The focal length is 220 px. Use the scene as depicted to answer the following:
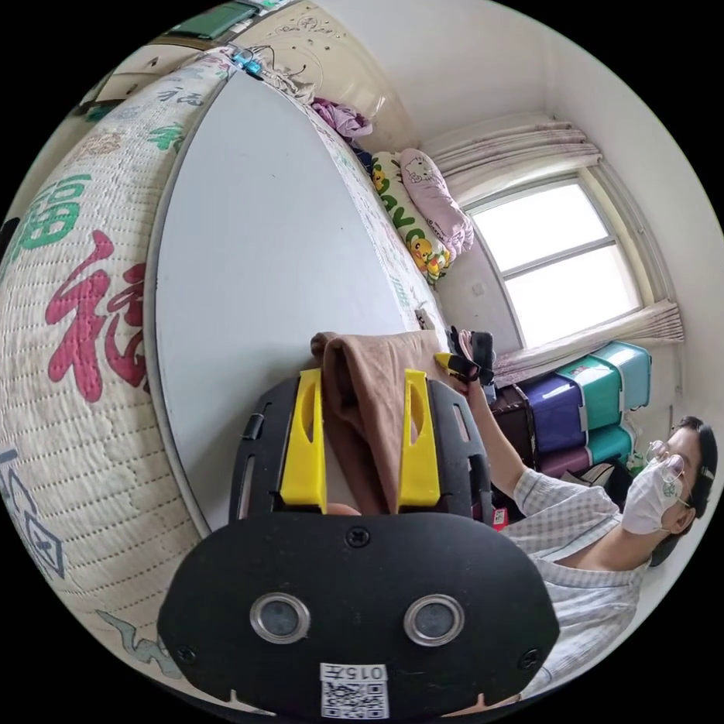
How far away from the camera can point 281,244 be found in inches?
8.36

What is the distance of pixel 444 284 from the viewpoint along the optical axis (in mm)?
1781

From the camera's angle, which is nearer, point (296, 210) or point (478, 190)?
point (296, 210)

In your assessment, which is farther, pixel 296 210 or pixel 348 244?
pixel 348 244

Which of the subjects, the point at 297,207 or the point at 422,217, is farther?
the point at 422,217

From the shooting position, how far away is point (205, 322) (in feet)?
0.39

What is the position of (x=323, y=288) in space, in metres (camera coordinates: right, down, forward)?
(-0.048, -0.091, 0.257)

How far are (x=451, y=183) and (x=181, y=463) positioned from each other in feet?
7.72

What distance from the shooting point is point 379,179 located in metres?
1.18

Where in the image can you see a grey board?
[260,220]

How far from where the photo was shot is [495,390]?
1.44 meters

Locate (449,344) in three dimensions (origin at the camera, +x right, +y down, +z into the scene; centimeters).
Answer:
(46.3, -9.5, 109.3)

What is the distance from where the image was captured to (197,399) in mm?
101

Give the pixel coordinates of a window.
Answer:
[562,259]

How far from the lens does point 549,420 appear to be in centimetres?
97.9

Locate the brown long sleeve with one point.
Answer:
(372, 375)

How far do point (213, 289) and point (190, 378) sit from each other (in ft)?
0.22

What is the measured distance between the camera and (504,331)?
159.6 cm

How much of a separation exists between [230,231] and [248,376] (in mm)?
135

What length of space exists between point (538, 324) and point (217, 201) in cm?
225.6
